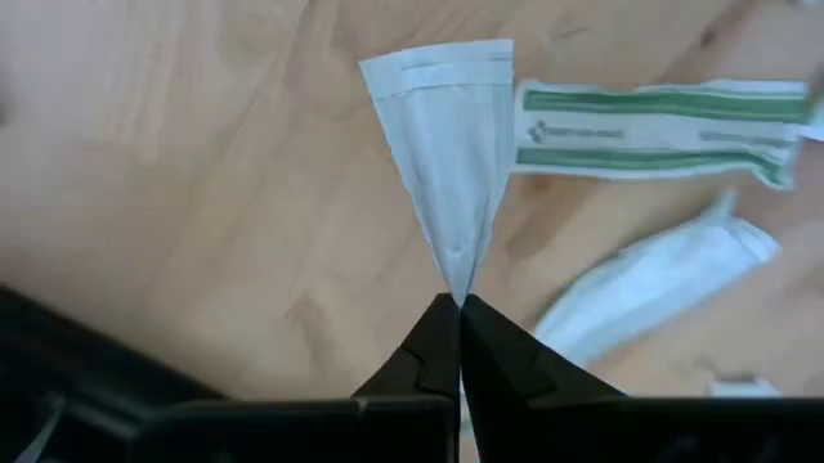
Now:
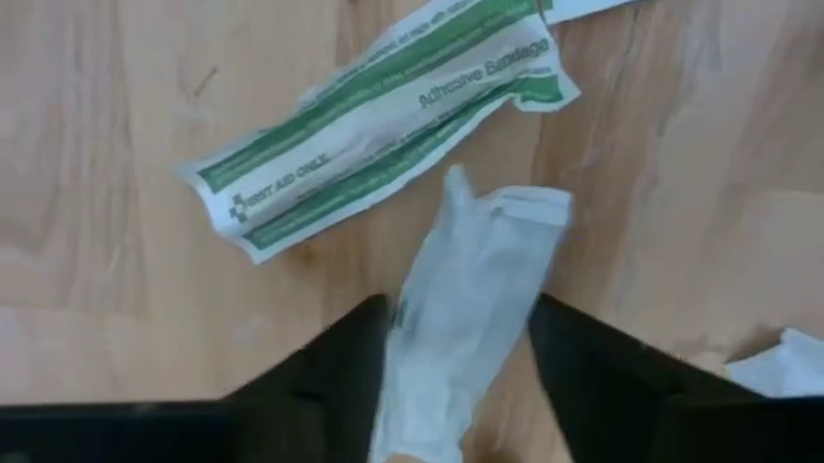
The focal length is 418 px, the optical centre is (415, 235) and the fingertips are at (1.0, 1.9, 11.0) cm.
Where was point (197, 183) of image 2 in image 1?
[518, 95]
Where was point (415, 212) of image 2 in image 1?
[640, 196]
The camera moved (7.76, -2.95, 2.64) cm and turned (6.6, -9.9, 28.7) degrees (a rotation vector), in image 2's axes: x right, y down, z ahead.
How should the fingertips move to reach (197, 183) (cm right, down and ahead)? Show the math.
In image 1: (518, 95)
Lens distortion: small
Without the rotation = (518, 95) rotated by (-6.6, 9.9, -28.7) degrees = (519, 91)
Shift in x = 519 − 197 = 322 px
Pixels from centre = 519 − 415 = 104 px
Depth = (focal length × move right − pixels from centre × move ahead) ÷ shift = (418 × 7.76 − 104 × 2.64) ÷ 322 = (3243.68 − 274.56) ÷ 322 = 2969.12 ÷ 322 = 9.2 cm
Right of the camera = (x − centre x) × depth ÷ focal length = (197 − 415) × 9.2 ÷ 418 = -4.8 cm
Down from the camera = (y − centre y) × depth ÷ focal length = (183 − 235) × 9.2 ÷ 418 = -1.1 cm
From the fingertips = (right, down, depth) − fingertips = (-4.8, -1.1, 9.2) − (1.0, 1.9, 11.0) = (-5.8, -3.0, -1.8) cm
If I closed now, would that point be between the fingertips? no
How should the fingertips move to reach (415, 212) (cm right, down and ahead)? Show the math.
In image 1: (640, 196)
Lens distortion: small
Without the rotation = (640, 196) rotated by (-6.6, 9.9, -28.7) degrees = (694, 110)
Shift in x = 694 − 415 = 279 px
Pixels from centre = 694 − 415 = 279 px
Depth = (focal length × move right − pixels from centre × move ahead) ÷ shift = (418 × 7.76 − 279 × 2.64) ÷ 279 = (3243.68 − 736.56) ÷ 279 = 2507.12 ÷ 279 = 9.0 cm
Right of the camera = (x − centre x) × depth ÷ focal length = (415 − 415) × 9.0 ÷ 418 = 0.0 cm
Down from the camera = (y − centre y) × depth ÷ focal length = (212 − 235) × 9.0 ÷ 418 = -0.5 cm
From the fingertips = (right, down, depth) − fingertips = (0.0, -0.5, 9.0) − (1.0, 1.9, 11.0) = (-1.0, -2.4, -2.0) cm
If I closed now, would that point be between the fingertips? no
